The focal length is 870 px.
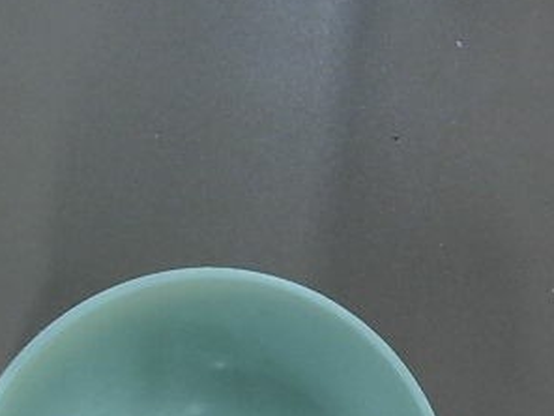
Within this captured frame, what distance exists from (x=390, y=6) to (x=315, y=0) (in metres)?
0.03

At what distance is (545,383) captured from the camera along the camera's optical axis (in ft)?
0.96

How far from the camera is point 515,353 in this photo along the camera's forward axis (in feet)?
0.97

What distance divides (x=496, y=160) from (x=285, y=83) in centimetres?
8.1

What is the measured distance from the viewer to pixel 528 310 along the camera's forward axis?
299 mm

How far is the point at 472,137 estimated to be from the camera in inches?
12.30

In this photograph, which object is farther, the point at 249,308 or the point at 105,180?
the point at 105,180

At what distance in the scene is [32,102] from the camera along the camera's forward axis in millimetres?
311

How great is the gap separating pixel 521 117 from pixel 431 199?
0.152 feet

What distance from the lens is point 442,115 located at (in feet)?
1.03

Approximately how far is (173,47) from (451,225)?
119 mm

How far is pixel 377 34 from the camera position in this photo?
0.32 m

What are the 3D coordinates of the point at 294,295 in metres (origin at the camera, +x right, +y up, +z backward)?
(0.005, -0.025, -0.243)

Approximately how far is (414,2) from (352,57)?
3.2 centimetres

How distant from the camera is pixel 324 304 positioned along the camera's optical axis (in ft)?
0.79

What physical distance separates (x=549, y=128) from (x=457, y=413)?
10.8 centimetres

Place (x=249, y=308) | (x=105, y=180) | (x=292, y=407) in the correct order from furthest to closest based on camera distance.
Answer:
1. (x=105, y=180)
2. (x=292, y=407)
3. (x=249, y=308)

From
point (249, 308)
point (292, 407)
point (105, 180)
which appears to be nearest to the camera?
point (249, 308)

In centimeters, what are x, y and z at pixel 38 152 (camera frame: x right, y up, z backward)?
(-8.4, 1.9, -30.7)

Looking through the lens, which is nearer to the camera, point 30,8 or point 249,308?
point 249,308

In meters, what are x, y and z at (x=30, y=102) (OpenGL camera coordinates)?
(-0.088, 0.038, -0.311)

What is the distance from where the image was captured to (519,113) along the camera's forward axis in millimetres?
315

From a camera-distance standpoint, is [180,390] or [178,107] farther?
[178,107]
